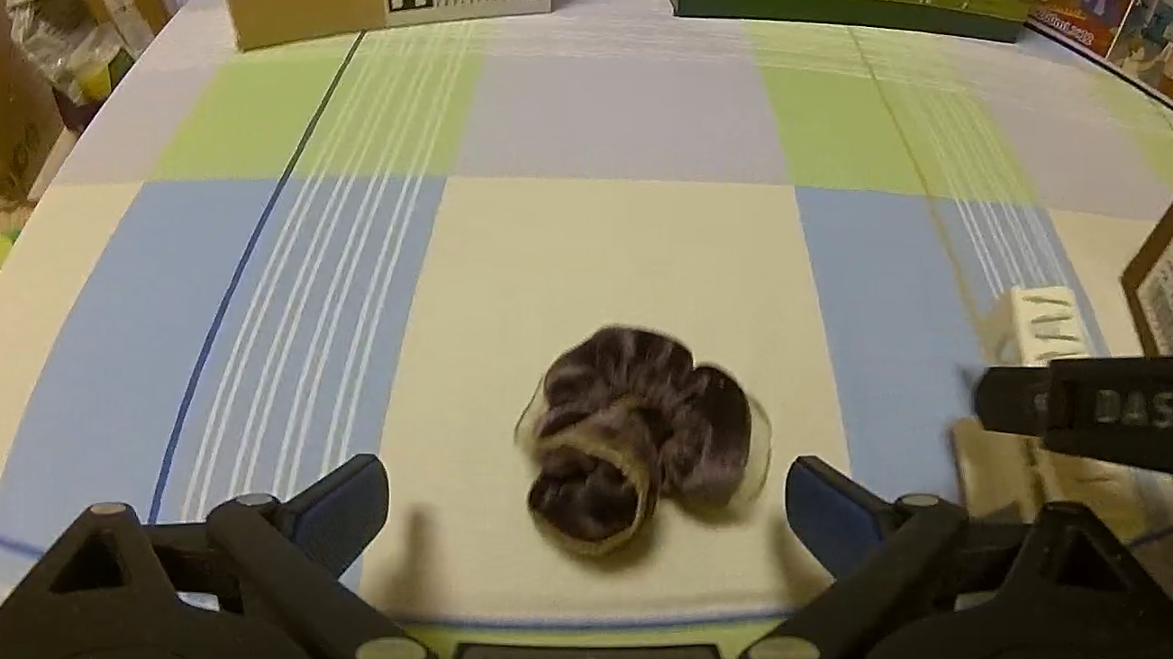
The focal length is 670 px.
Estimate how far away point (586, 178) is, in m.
0.275
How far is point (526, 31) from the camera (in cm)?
34.6
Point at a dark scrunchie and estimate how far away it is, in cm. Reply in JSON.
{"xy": [634, 424], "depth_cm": 16.2}
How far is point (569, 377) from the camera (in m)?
0.181
